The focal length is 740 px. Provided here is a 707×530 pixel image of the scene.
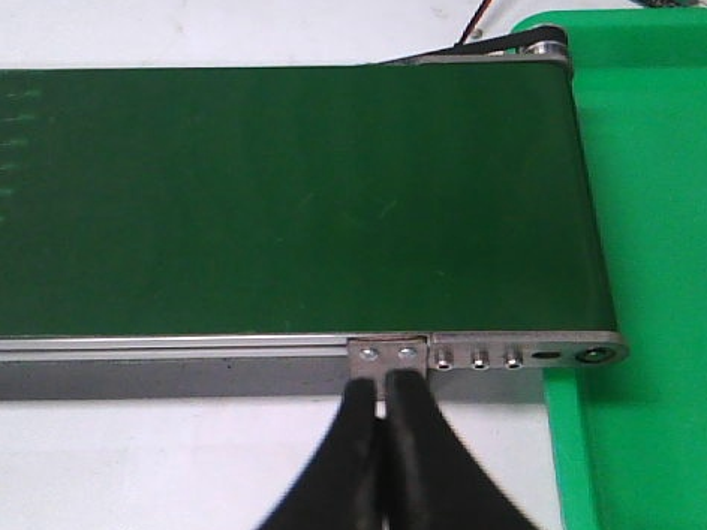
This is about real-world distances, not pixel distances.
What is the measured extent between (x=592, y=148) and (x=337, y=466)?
0.38 metres

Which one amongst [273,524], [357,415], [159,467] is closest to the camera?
[273,524]

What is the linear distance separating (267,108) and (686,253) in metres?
0.23

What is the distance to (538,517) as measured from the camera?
1.080 ft

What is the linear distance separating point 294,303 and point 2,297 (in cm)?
12.2

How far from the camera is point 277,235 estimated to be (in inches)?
12.83

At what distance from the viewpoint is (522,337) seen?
0.30 m

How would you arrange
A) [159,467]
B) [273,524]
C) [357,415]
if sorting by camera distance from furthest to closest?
1. [159,467]
2. [357,415]
3. [273,524]

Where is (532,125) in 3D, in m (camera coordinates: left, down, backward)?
(-0.086, -0.067, -0.349)

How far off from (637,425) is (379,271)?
143 millimetres

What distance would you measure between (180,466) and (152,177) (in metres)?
0.13

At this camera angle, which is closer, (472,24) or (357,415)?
(357,415)

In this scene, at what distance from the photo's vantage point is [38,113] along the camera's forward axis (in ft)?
1.19

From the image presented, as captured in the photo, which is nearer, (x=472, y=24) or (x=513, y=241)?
(x=513, y=241)

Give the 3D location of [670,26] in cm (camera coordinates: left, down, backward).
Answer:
(-18.8, -14.2, -42.9)

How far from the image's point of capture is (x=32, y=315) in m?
0.31

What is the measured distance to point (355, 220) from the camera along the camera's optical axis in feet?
1.08

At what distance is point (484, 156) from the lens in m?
0.34

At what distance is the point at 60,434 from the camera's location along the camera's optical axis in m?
0.36

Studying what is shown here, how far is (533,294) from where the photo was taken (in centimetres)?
30.5

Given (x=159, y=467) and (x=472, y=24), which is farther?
(x=472, y=24)

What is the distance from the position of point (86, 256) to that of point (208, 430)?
0.10 meters

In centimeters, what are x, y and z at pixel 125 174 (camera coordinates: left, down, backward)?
(10.6, -4.2, -34.5)
